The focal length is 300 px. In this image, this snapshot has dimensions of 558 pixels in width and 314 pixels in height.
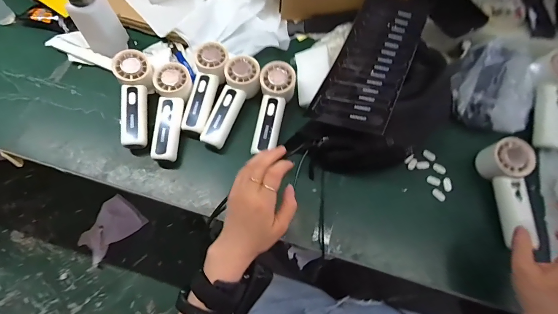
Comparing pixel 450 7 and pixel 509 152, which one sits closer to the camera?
pixel 509 152

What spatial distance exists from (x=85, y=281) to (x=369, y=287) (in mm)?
972

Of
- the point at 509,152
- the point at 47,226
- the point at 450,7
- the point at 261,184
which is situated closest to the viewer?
the point at 261,184

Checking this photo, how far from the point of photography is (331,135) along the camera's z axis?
0.43 meters

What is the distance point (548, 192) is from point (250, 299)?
1.626 ft

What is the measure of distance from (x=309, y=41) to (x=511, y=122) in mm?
366

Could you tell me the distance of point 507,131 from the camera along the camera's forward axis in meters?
0.48

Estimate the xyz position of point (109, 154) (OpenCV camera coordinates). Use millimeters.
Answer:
(-271, -5, 481)

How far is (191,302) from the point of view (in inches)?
13.78

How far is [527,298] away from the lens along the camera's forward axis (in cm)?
36.7

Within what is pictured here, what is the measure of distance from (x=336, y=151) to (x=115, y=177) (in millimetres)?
336

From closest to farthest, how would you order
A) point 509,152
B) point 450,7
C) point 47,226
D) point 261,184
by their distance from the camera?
point 261,184
point 509,152
point 450,7
point 47,226

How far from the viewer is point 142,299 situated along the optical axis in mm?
1031

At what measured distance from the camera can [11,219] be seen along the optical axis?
3.640ft

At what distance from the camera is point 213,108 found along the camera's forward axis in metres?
0.49

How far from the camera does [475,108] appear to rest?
19.64 inches

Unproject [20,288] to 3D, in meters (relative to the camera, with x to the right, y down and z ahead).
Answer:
(-0.872, 0.442, 1.014)

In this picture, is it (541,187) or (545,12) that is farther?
(545,12)

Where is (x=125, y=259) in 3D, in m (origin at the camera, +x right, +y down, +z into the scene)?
(-0.543, 0.364, 1.070)

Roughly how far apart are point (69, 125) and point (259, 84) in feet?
1.05

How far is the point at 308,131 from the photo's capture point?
45.9 centimetres

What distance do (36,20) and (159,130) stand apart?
0.36 metres

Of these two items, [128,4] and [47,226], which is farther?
[47,226]
